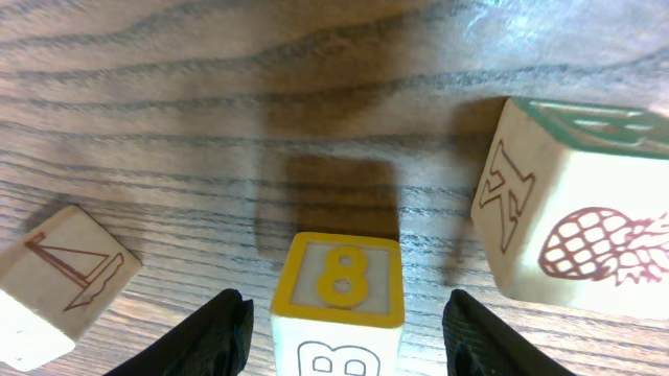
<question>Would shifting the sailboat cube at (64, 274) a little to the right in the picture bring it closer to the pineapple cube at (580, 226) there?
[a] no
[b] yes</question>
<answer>[b] yes</answer>
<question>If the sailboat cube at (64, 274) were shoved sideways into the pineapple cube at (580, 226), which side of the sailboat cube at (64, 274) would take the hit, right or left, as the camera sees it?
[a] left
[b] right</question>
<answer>[b] right</answer>
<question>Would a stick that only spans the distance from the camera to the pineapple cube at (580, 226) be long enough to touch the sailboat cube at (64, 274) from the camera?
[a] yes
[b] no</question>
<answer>[b] no</answer>
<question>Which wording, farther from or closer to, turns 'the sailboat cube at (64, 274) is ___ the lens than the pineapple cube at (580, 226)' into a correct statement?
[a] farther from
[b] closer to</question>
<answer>[a] farther from</answer>
